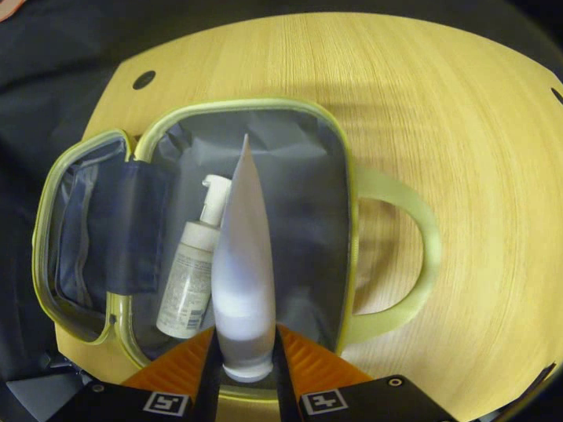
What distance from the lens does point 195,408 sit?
5.8 cm

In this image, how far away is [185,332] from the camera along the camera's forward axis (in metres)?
0.21

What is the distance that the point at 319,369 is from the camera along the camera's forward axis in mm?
92

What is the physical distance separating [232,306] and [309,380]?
5.2 cm

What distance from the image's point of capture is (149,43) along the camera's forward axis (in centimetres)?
35.5

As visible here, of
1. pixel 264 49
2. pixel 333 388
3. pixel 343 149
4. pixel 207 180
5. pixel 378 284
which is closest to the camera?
pixel 333 388

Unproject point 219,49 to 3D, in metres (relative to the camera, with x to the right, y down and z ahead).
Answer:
(-0.091, -0.318, 0.344)

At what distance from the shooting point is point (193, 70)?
346 mm

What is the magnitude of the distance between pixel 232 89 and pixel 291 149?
162 millimetres

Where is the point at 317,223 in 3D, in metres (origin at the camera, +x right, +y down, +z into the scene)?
(0.035, 0.013, 0.238)

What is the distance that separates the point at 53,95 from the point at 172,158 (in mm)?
465

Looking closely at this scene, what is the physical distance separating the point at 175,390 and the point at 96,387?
32mm

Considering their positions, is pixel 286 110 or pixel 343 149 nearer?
pixel 343 149

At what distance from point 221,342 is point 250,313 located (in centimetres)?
3.0

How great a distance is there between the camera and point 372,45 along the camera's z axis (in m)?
0.29

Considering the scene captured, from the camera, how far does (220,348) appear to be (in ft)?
0.38

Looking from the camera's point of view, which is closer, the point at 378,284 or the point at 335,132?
the point at 335,132

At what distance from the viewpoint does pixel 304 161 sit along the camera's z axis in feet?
0.82

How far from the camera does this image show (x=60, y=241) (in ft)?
0.88

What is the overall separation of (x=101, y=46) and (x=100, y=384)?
1.934 feet

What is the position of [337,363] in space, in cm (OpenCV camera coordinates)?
(3.0, 8.0, 9.6)

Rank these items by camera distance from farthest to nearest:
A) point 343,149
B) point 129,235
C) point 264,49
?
1. point 264,49
2. point 129,235
3. point 343,149

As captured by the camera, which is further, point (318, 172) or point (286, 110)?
point (318, 172)
